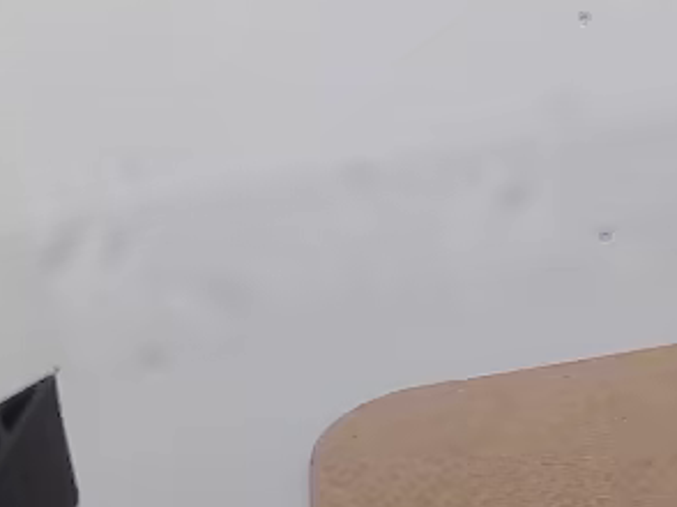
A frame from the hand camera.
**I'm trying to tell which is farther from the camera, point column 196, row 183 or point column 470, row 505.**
point column 196, row 183

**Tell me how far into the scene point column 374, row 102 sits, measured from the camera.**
about 74.7 cm

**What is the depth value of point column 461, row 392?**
about 45.0 cm

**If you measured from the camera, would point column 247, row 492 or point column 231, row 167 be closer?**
point column 247, row 492

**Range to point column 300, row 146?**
about 76.0 cm

